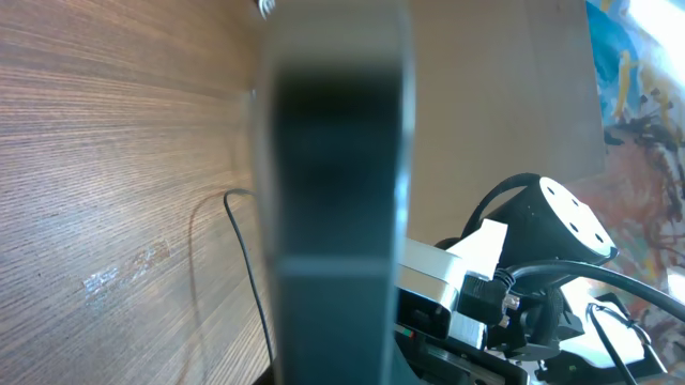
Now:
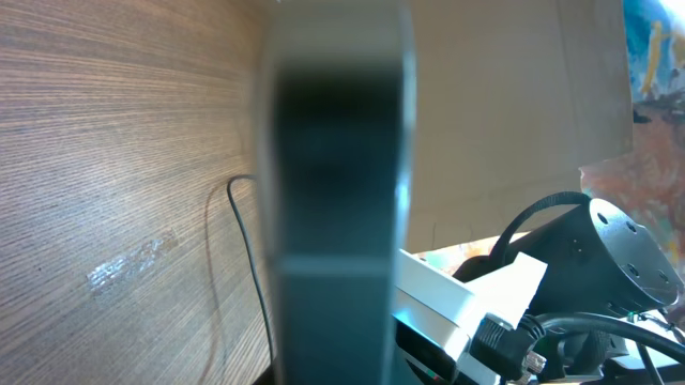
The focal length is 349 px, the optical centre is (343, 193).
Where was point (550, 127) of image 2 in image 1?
[528, 148]
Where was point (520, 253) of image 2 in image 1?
moved
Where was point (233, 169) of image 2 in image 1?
[224, 184]
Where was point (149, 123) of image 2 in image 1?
[145, 138]
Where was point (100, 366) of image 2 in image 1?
[92, 370]
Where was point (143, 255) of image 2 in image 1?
[137, 264]
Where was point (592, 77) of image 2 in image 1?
[566, 101]
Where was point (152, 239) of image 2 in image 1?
[145, 249]
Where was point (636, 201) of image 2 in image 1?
[613, 220]
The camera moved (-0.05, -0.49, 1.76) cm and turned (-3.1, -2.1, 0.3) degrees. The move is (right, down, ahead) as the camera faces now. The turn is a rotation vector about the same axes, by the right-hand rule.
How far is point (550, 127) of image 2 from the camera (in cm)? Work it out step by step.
In image 1: (528, 148)
Lens distortion: small
Corrected for the turn = (528, 148) rotated by (3.1, 2.1, -0.3) degrees = (546, 126)
Shift in x = 546 - 550 = -4 px, too small to triangulate
Depth by eye ≈ 90.9 cm
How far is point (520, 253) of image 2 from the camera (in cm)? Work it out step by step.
In image 1: it moved, so can't triangulate
Depth by eye ≈ 18.7 cm
